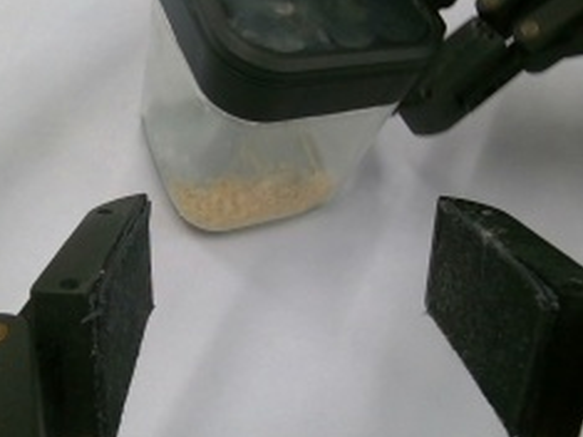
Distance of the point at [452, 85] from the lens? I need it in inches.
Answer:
7.5
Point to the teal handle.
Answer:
teal handle not visible
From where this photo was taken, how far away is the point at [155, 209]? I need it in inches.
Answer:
8.0
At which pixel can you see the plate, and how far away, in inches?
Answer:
no plate visible
